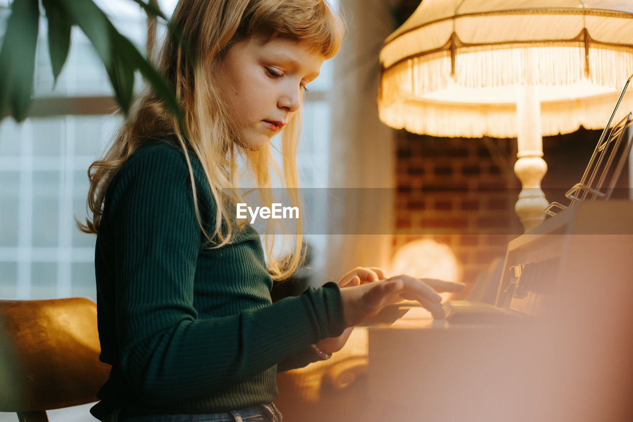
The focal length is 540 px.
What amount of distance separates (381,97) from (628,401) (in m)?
1.08

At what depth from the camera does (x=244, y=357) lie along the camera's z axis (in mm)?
570

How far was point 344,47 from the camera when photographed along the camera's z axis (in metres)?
2.78

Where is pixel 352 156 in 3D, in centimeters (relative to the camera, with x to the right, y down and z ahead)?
(18, -27, 270)

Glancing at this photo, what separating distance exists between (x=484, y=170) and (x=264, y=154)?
85.6 inches

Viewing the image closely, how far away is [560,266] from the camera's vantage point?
633 mm

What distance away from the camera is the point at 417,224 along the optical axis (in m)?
2.93

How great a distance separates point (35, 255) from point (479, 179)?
7.67 feet

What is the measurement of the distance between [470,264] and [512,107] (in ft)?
5.03

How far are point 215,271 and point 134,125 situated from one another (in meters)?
0.26

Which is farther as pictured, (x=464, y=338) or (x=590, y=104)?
(x=590, y=104)

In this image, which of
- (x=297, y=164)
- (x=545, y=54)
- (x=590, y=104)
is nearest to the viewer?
(x=545, y=54)

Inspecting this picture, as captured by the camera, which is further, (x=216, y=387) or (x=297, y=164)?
(x=297, y=164)

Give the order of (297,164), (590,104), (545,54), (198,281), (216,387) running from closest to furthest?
(216,387)
(198,281)
(545,54)
(590,104)
(297,164)

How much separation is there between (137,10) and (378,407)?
174 centimetres

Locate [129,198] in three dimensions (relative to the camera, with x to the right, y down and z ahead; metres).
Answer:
(-0.21, -0.01, 0.62)

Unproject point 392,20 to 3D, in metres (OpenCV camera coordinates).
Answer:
(0.40, -1.01, 2.87)

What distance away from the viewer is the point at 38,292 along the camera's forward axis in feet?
8.82

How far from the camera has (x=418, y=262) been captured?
9.15ft

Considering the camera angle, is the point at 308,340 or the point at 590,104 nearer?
the point at 308,340

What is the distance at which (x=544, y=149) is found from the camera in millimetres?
2879

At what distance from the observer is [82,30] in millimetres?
400

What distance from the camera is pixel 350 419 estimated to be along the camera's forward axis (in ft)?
3.78
